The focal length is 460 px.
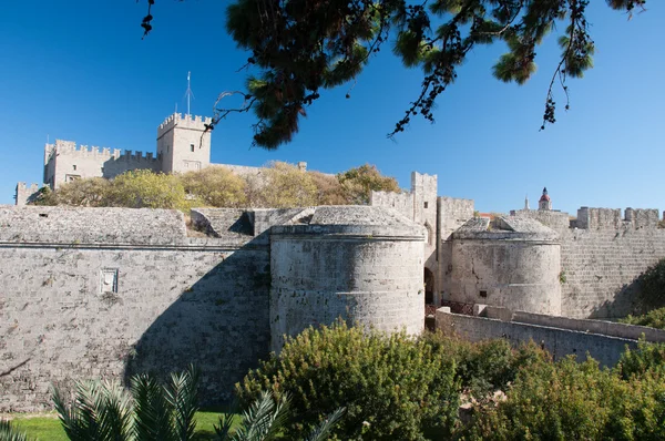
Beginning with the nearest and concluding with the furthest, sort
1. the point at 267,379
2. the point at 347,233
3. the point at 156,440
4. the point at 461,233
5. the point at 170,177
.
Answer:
the point at 156,440, the point at 267,379, the point at 347,233, the point at 461,233, the point at 170,177

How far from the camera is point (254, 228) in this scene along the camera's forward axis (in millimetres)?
14227

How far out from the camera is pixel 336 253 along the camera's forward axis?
1186cm

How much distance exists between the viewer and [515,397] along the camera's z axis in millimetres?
8195

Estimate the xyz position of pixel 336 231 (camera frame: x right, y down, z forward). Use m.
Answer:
(0.10, 0.27, 11.83)

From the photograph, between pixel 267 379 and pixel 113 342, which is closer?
pixel 267 379

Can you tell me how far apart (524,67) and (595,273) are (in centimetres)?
1676

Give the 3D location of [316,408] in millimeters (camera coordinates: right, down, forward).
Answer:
(-311, 3636, 8945)

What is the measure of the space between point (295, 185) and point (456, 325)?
664 inches

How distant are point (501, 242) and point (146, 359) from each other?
12578mm

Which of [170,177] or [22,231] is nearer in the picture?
[22,231]

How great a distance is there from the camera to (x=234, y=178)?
30.8 m

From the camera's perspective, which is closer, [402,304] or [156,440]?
[156,440]

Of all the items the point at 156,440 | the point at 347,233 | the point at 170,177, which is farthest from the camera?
the point at 170,177

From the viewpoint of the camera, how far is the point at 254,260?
14.1m

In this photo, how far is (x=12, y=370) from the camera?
1210cm

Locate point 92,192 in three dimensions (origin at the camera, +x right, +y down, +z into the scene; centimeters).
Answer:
(-1598, -188, 3078)

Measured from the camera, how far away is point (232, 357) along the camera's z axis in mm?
13586

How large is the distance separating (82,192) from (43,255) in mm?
21030

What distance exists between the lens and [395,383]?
29.3 feet

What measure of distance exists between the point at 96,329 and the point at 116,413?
7.56m

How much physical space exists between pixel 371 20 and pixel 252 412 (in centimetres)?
589

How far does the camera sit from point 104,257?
12938mm
